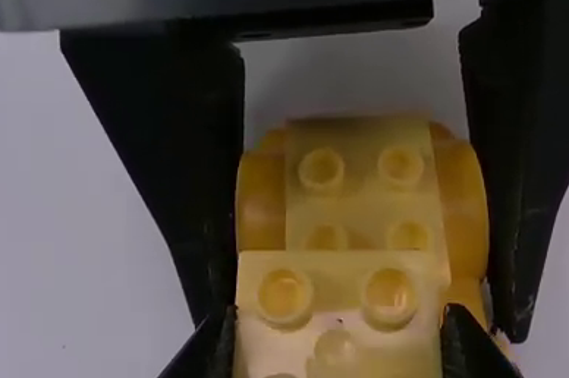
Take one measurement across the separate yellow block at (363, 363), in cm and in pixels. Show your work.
True size ≈ 3.0 cm
Edges: (235, 363), (439, 363)
Size in the image = 439 - 235 = 204 px
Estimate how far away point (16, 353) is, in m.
0.142
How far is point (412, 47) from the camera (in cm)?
18.5
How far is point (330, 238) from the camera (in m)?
0.108
